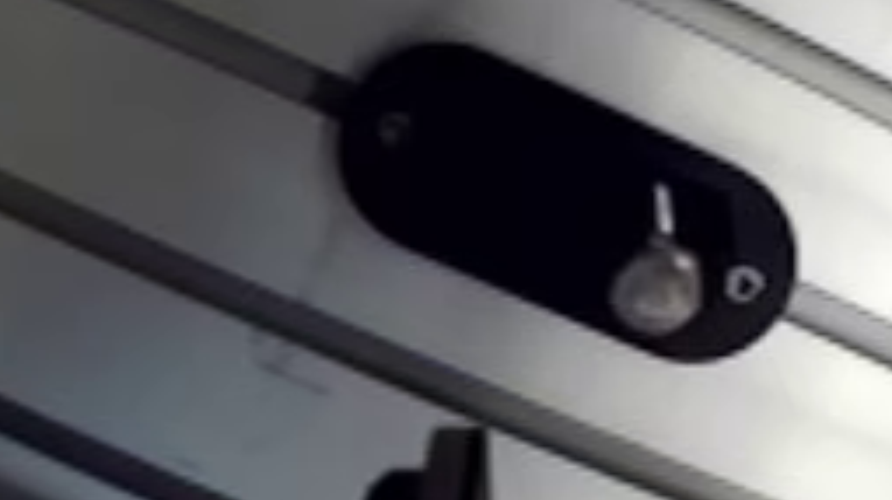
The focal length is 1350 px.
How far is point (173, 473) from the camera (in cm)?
30.1
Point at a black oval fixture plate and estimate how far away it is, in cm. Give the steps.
Position in the image: (505, 173)
Opposite edges: (348, 105), (785, 303)
Size in pixels = √((785 - 348)² + (303 - 105)²) = 480 px
Actual size ≈ 10.4 cm
Distance from the camera = focal length · actual size / size in pixels = 1350 · 10.4 / 480 = 29.2 cm
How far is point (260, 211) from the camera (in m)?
0.290
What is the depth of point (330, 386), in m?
0.299
